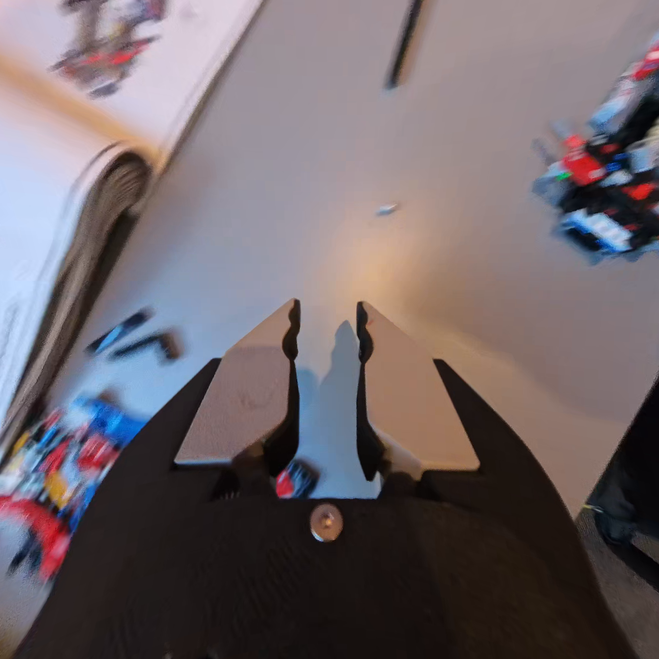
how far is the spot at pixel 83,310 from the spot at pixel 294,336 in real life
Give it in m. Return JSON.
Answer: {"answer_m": 0.183}
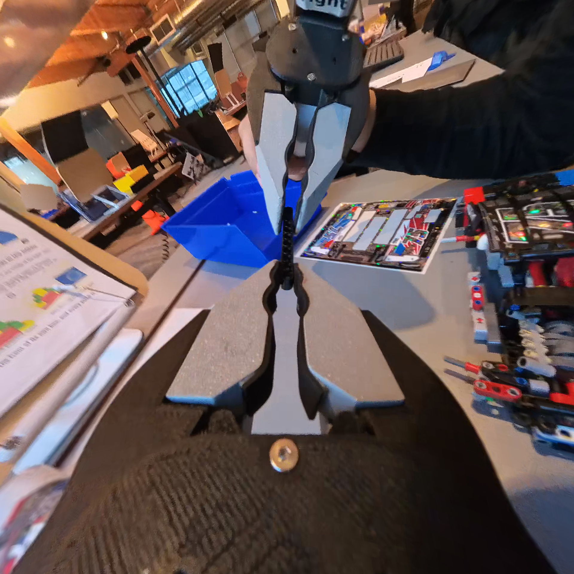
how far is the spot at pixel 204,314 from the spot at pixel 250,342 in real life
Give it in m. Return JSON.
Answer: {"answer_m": 0.024}
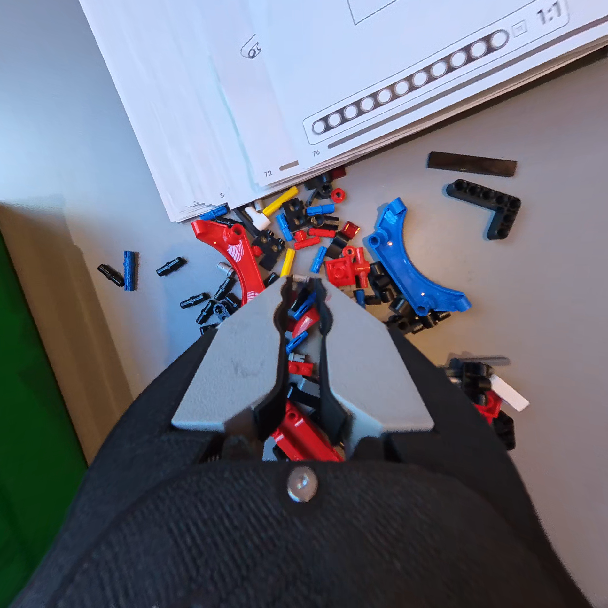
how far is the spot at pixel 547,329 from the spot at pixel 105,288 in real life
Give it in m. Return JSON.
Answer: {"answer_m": 0.275}
